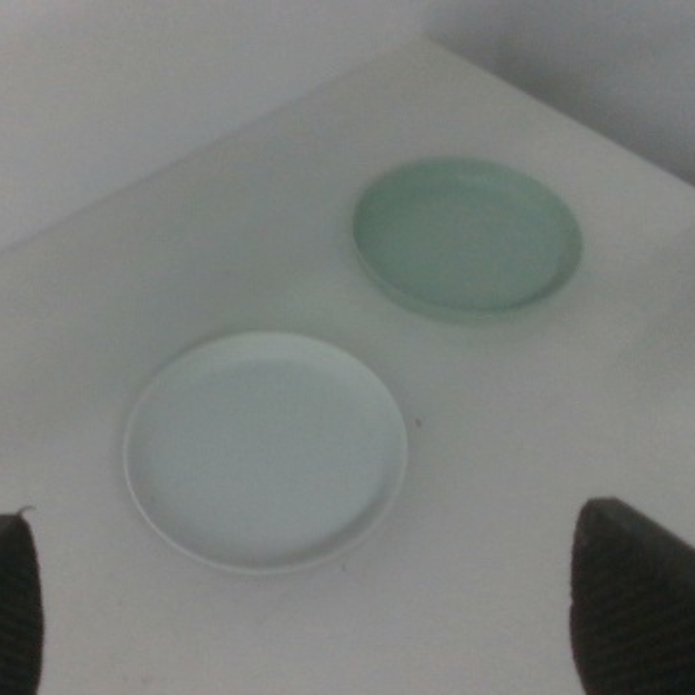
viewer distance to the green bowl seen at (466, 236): 73.7 centimetres
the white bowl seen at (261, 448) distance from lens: 61.4 centimetres
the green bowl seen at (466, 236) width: 18.5 centimetres
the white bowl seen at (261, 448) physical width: 19.4 centimetres
